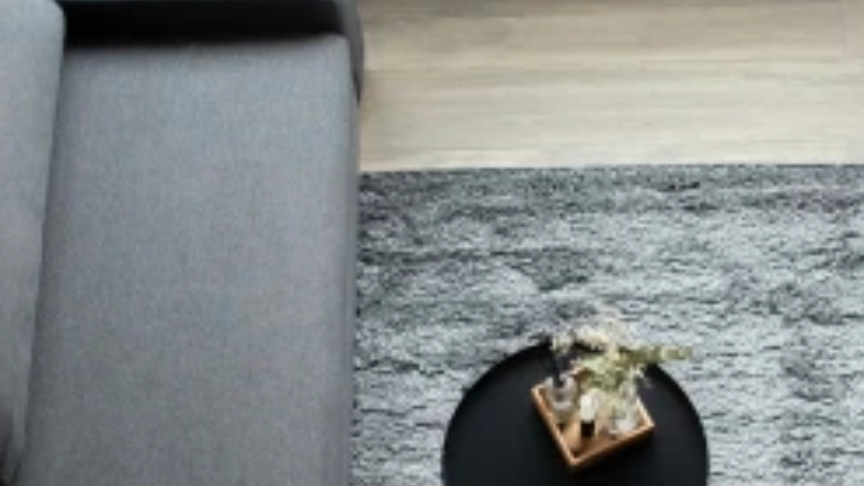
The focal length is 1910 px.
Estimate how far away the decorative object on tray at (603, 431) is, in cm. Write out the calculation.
Opposite edges: (552, 442), (639, 398)
Actual size: about 15.2 cm
Size in the image = sqrt((639 - 552)^2 + (442 - 398)^2) = 97 px
Distance = focal length * actual size / size in the image = 1910 * 15.2 / 97 = 299.3 cm
